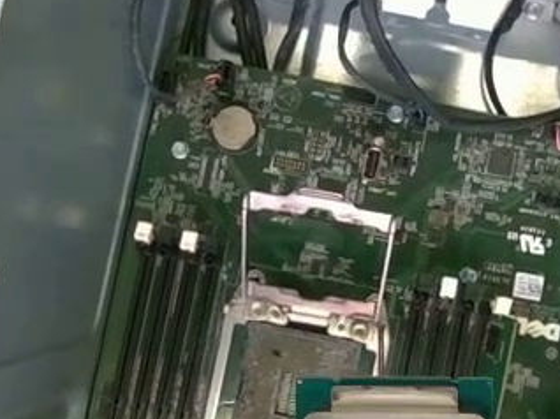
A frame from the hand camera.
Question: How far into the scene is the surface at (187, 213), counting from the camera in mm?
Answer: ~328 mm

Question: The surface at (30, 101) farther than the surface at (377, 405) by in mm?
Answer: ~65 mm

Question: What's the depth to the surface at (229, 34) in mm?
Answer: ~347 mm

